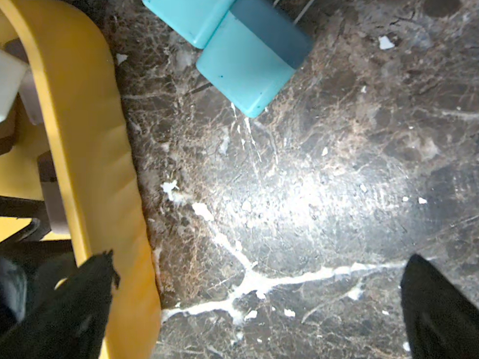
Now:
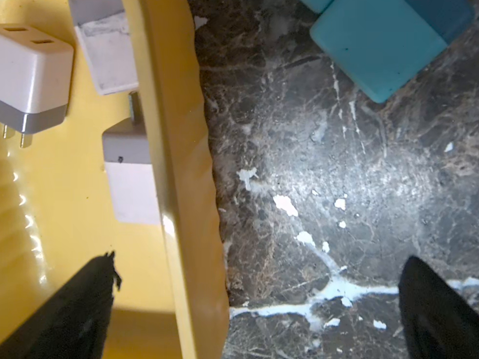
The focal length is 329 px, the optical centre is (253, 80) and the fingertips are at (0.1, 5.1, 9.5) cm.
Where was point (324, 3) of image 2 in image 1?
[204, 41]
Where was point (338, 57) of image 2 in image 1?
[217, 83]
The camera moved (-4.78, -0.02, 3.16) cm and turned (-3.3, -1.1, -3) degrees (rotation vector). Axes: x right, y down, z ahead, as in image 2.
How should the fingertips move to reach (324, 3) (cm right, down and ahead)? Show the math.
Match in image 1: (204, 41)
Lens distortion: small
Corrected for the turn = (204, 41) rotated by (3.3, 1.1, 3) degrees = (213, 19)
Disparity in x = 213 - 324 = -111 px
Pixels from centre = 213 - 253 = -40 px
Depth = (focal length * move right - pixels from centre * move ahead) / disparity = (329 * (-4.78) - (-40) * 3.16) / (-111) = (-1572.62 - (-126.4)) / (-111) = -1446.22 / (-111) = 13.0 cm
Right of the camera: about 2.8 cm
Down from the camera: about -2.8 cm
From the fingertips = (right, down, depth) - fingertips = (2.8, -2.8, 13.0) - (0.1, 5.1, 9.5) = (2.7, -7.9, 3.5) cm
Between the fingers? no
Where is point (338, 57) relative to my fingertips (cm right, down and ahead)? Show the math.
Match in image 1: (217, 83)
Lens distortion: small
Corrected for the turn = (217, 83) rotated by (3.3, 1.1, 3) degrees = (224, 62)
Disparity in x = 224 - 338 = -114 px
Pixels from centre = 224 - 253 = -29 px
Depth = (focal length * move right - pixels from centre * move ahead) / disparity = (329 * (-4.78) - (-29) * 3.16) / (-114) = (-1572.62 - (-91.64)) / (-114) = -1480.98 / (-114) = 13.0 cm
Right of the camera = (x - centre x) * depth / focal length = (338 - 253) * 13.0 / 329 = 3.4 cm
Down from the camera = (y - centre y) * depth / focal length = (57 - 80) * 13.0 / 329 = -0.9 cm
From the fingertips = (right, down, depth) - fingertips = (3.4, -0.9, 13.0) - (0.1, 5.1, 9.5) = (3.3, -6.0, 3.5) cm
Between the fingers? no
